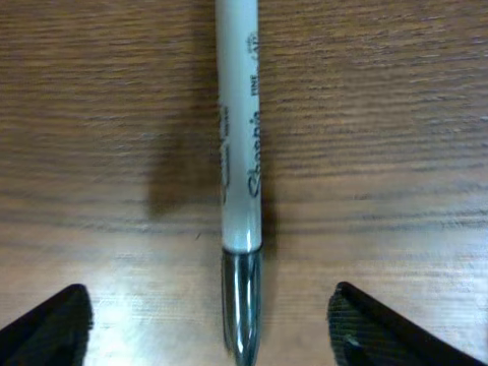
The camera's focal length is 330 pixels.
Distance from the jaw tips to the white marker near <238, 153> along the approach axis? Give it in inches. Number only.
0.7
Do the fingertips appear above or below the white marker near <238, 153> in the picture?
below
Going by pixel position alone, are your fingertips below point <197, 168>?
yes
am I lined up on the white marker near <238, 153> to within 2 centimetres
no
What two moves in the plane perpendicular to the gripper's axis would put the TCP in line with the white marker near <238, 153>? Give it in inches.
right 0.3, then up 1.5
